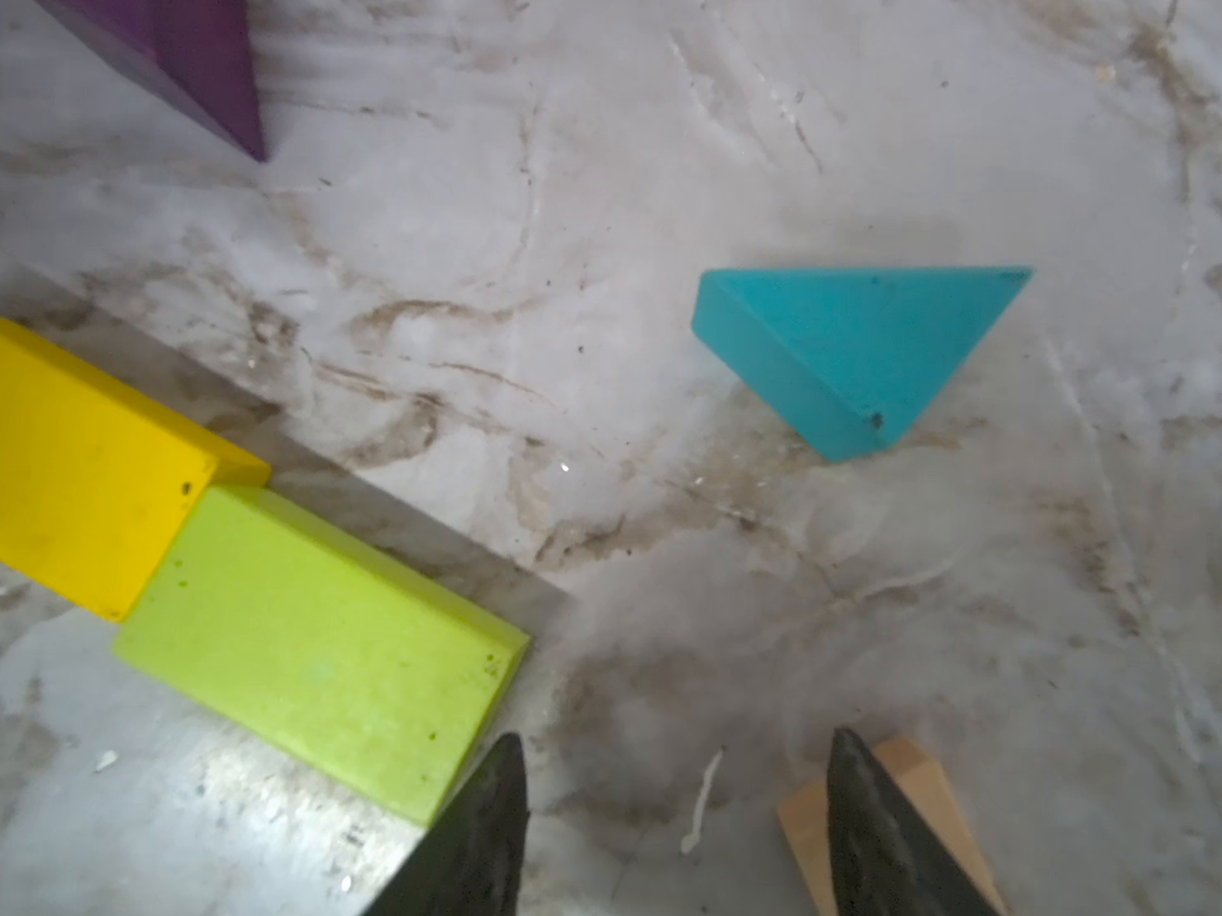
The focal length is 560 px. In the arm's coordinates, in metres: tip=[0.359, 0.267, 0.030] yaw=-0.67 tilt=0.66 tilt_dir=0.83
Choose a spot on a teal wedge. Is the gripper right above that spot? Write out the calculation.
Teal wedge: at (852, 349)
Where the gripper would land: (679, 739)
Error right in the image ≈ 0.027 m
Error up in the image ≈ 0.064 m
Image right, in the arm's axes = (cos(yaw), sin(yaw)) = (cos(-0.67), sin(-0.67)) = (0.784, -0.621)
Image up, in the arm's axes = (-sin(yaw), cos(yaw)) = (0.621, 0.784)
Move = error right × image right + error up × image up = 0.027 × (0.784, -0.621) + 0.064 × (0.621, 0.784) = (0.061, 0.033) m
Target = tip + move = (0.359, 0.267) + (0.061, 0.033) = (0.420, 0.300) m
Distance to move = √(0.061² + 0.033²) = 0.069 m
Lined up (within 0.02 m)? 0.069 ≥ 0.02, so no
